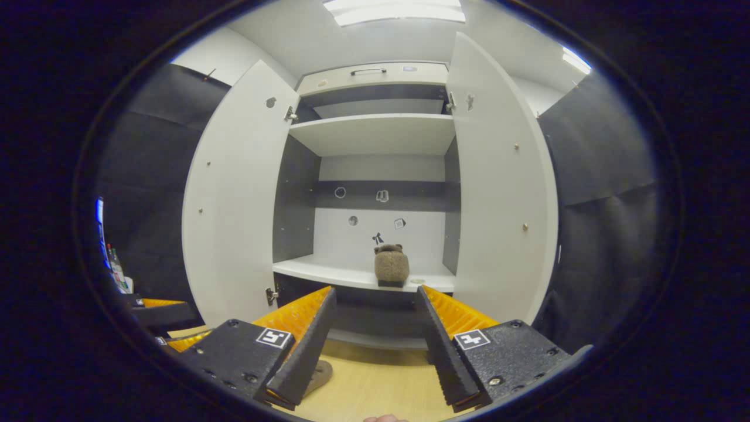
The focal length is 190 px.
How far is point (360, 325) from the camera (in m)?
0.45
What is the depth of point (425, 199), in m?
0.63
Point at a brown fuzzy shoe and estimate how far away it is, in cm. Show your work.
Position in the image: (392, 266)
Opposite edges: (374, 265), (409, 265)
Apparent size = 409 - 374 = 35 px
Actual size: about 6.6 cm
Distance = focal length * actual size / apparent size = 190 * 6.6 / 35 = 35.8 cm
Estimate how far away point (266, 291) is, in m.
0.38
